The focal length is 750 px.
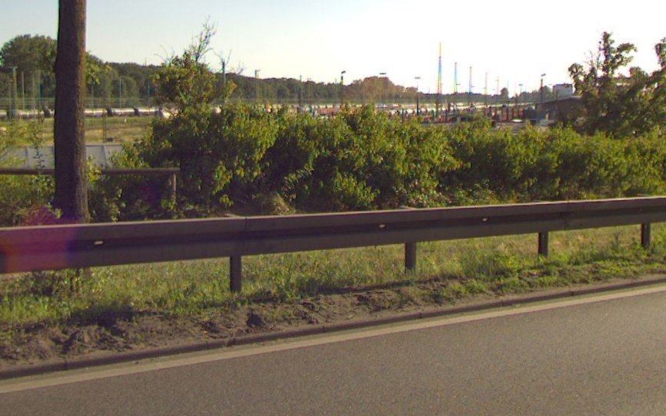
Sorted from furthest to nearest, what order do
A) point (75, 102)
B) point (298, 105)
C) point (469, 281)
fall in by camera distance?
point (298, 105) → point (469, 281) → point (75, 102)

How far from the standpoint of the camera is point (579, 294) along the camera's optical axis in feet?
24.5

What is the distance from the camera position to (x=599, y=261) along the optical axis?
8554 mm

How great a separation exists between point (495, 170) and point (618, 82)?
798 cm

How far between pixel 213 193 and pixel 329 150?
7.09 feet

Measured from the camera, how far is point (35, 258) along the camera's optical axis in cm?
494

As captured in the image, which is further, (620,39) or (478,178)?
(620,39)

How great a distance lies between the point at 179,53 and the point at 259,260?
34.4ft

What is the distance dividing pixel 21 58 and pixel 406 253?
13.2ft

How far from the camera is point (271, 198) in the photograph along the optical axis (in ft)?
35.6

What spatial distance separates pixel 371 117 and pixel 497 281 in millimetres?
5845

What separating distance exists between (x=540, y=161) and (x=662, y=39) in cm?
1187

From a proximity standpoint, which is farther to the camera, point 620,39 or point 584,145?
point 620,39

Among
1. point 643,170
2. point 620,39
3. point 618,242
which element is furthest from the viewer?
point 620,39

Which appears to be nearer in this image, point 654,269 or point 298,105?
point 654,269

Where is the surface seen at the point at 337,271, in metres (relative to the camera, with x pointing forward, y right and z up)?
(7.25, 0.02, -0.56)

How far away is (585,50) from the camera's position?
72.4ft

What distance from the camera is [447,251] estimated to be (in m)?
8.75

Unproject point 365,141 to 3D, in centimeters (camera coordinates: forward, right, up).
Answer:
(1218, 49, 103)

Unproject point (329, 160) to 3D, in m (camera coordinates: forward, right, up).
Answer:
(11.86, -0.08, 0.73)

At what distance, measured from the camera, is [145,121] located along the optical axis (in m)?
17.6

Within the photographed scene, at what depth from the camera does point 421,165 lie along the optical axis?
525 inches

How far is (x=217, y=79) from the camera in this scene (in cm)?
1690
